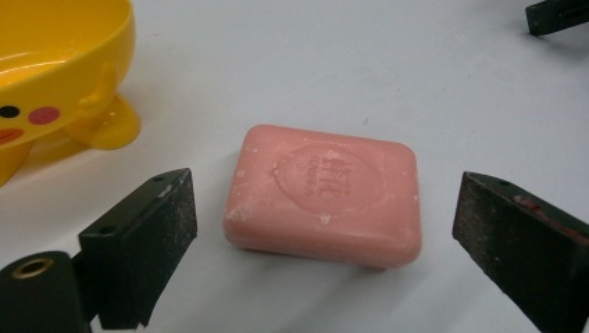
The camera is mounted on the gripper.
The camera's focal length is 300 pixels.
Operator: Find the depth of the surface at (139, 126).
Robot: The surface at (139, 126) sits about 16.2 centimeters away.
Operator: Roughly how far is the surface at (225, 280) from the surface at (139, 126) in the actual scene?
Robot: About 9.5 centimeters, straight-line.
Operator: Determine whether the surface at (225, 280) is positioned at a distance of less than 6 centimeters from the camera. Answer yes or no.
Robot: no
